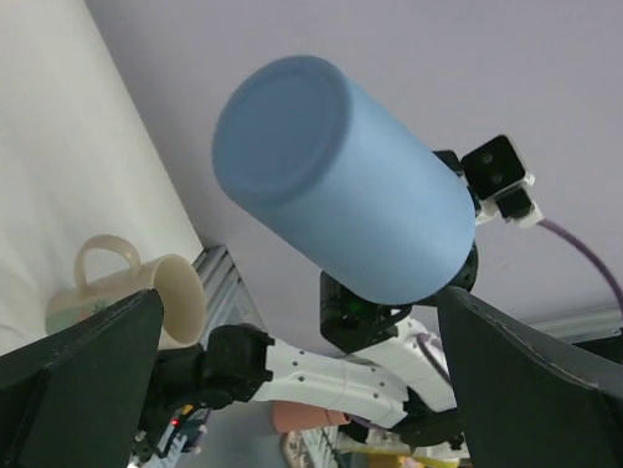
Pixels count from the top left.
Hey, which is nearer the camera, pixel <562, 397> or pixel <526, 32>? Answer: pixel <562, 397>
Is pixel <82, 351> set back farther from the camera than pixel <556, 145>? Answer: No
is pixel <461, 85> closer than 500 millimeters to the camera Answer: No
